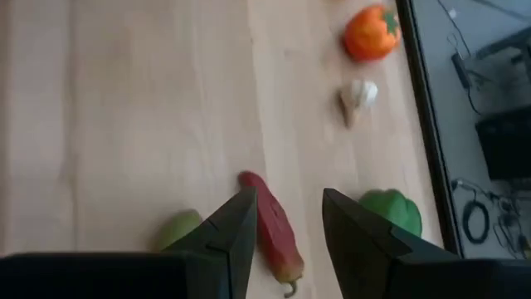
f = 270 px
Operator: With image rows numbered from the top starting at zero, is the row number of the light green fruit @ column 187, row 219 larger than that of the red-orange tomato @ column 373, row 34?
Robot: yes
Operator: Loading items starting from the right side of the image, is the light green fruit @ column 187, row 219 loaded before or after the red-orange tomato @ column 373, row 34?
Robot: after
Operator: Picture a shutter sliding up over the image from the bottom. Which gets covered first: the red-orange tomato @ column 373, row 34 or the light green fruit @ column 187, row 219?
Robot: the light green fruit
